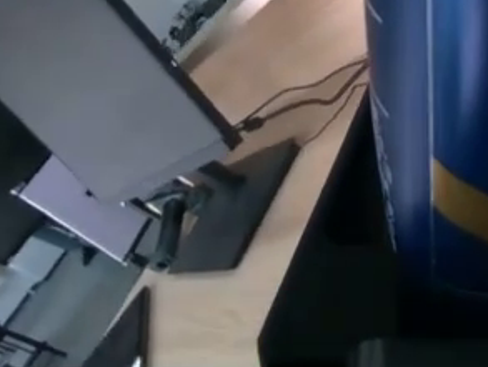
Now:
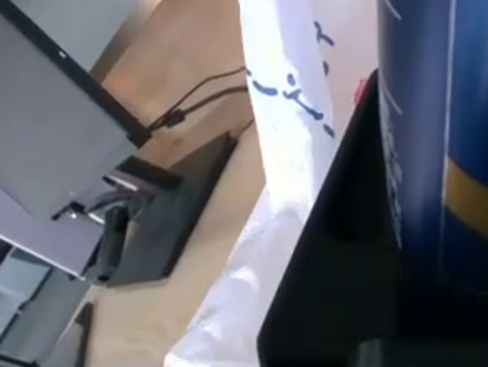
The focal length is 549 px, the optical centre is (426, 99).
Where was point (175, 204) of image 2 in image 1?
[239, 201]
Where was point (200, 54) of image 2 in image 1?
[267, 63]
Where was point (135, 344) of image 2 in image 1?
[205, 327]
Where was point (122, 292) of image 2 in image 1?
[183, 279]
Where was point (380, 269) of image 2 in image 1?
on the gripper
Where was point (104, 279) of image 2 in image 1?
[162, 266]
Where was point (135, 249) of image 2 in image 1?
[196, 240]
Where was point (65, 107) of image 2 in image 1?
[166, 109]
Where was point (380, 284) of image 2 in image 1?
on the gripper
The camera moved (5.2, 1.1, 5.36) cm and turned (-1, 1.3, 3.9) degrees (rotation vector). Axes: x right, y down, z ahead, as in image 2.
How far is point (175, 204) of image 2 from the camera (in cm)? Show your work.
Same point in image 1: (239, 201)
Lens distortion: small
Corrected for the turn = (239, 201) rotated by (1, -1.3, -3.9) degrees = (233, 205)
Disparity in x = 233 - 175 = 58 px
Pixels from centre = 233 - 426 = -193 px
Depth = (focal length · move right - pixels from centre · move ahead) / disparity = (549 · 5.2 - (-193) · 5.36) / 58 = (2854.8 - (-1034.48)) / 58 = 3889.28 / 58 = 67.1 cm
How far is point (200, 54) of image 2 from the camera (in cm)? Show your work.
Same point in image 1: (267, 63)
Lens distortion: small
Corrected for the turn = (267, 63) rotated by (1, -1.3, -3.9) degrees = (251, 65)
Disparity in x = 251 - 200 = 51 px
Pixels from centre = 251 - 426 = -175 px
Depth = (focal length · move right - pixels from centre · move ahead) / disparity = (549 · 5.2 - (-175) · 5.36) / 51 = (2854.8 - (-938)) / 51 = 3792.8 / 51 = 74.4 cm
